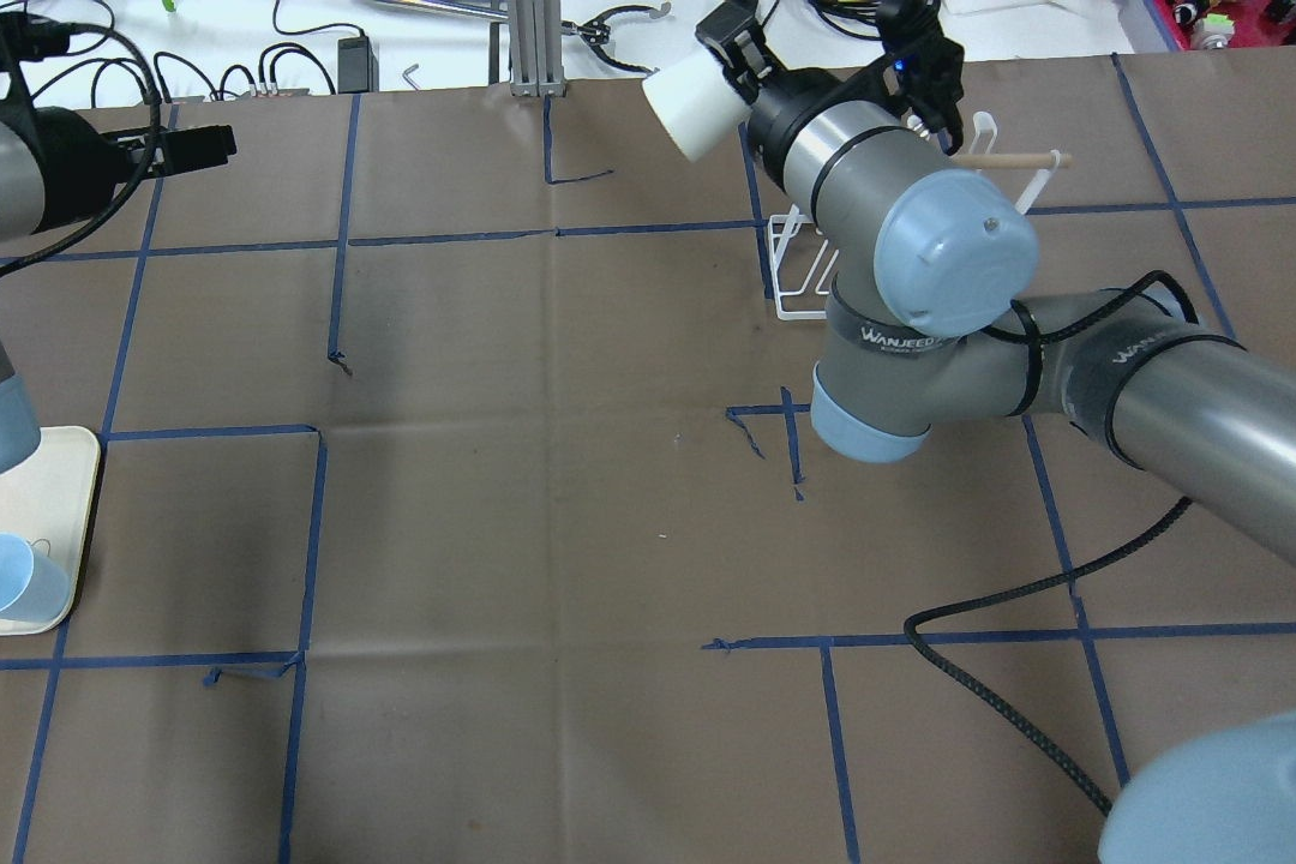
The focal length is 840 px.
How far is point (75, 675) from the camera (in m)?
0.799
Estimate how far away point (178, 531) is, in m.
0.861
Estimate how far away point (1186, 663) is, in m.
0.751
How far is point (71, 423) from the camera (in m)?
0.907
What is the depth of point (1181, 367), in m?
0.420
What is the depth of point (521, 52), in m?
1.007
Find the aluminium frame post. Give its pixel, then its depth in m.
(534, 25), 0.970 m
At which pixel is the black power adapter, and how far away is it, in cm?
(358, 66), 120.5 cm
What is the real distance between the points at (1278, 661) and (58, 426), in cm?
120.6
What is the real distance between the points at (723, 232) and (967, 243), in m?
0.578
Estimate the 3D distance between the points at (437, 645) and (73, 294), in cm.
61.1
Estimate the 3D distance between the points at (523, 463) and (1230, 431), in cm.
58.3
